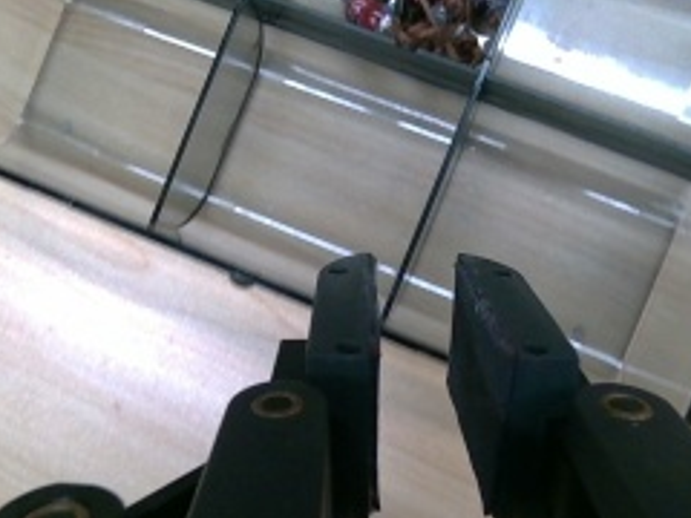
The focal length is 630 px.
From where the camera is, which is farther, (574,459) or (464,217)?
(464,217)

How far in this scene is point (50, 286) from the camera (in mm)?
180

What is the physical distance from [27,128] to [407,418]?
0.136 meters

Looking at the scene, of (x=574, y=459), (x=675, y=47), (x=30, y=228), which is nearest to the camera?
(x=574, y=459)

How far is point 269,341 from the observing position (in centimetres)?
17.1

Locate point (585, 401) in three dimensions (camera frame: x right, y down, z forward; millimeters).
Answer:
(27, 16, 70)

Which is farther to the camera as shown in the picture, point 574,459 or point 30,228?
point 30,228

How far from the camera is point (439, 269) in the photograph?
166mm

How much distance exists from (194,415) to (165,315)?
0.095 ft

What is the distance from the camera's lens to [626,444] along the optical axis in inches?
2.44

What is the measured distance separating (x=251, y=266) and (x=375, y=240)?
0.114ft

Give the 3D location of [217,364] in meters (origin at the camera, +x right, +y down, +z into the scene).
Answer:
(-0.035, 0.029, 0.172)

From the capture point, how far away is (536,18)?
6.49 inches

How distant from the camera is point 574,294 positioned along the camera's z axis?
0.161 meters

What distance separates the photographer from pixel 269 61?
17.4 cm

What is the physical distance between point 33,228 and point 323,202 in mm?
85

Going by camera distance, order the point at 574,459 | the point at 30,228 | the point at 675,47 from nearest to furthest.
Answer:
the point at 574,459 < the point at 675,47 < the point at 30,228

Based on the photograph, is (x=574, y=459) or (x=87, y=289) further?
(x=87, y=289)

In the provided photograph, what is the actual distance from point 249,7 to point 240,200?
5.1cm

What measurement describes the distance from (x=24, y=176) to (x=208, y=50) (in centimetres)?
6.4

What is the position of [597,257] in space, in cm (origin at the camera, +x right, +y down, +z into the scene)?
(6.5, 0.0, 16.0)

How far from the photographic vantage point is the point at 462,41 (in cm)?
16.3

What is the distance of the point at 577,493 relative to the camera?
0.068 metres
